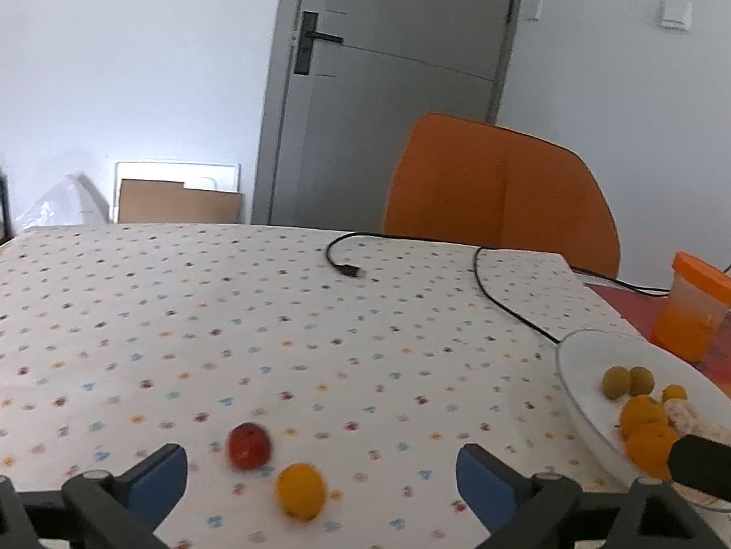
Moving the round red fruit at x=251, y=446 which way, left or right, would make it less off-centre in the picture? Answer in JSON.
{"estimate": "right"}

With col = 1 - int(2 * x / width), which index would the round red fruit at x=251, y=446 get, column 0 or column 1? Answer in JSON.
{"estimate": "column 1"}

